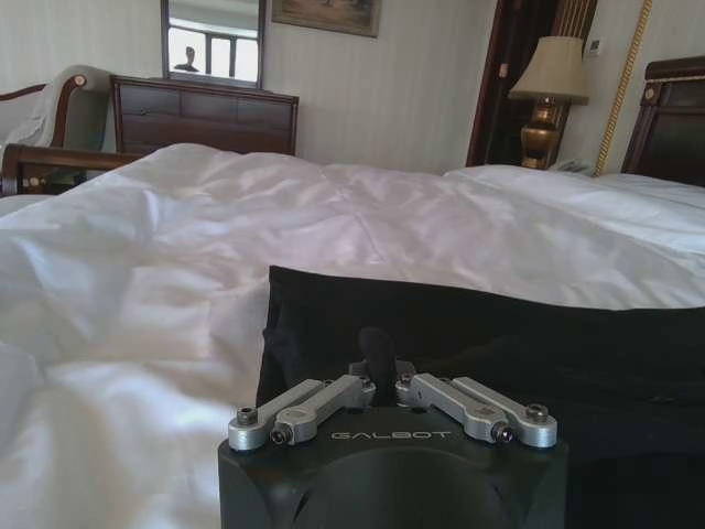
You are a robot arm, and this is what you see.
**Are the camera and the spot at pixel (366, 34) separated by more than 2 meters? Reply YES or NO.**
YES

**What is the depth value of the spot at pixel (642, 18), in metres? A rough figure will do.**
2.1 meters

**What's the z-distance of the spot at pixel (455, 52) from the camera, in metres? A rough figure will do.**
3.5 meters

